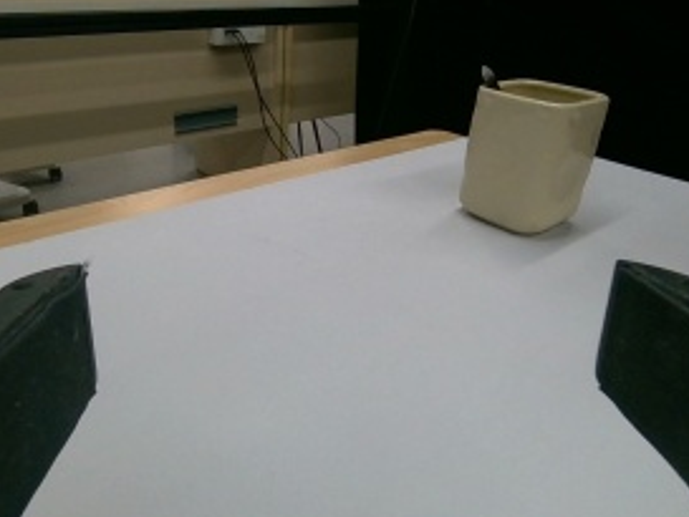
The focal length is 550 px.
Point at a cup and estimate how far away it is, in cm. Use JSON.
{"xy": [531, 160], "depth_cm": 41.4}
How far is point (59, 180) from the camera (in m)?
2.144
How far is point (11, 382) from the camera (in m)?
0.070
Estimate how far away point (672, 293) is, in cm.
7.9
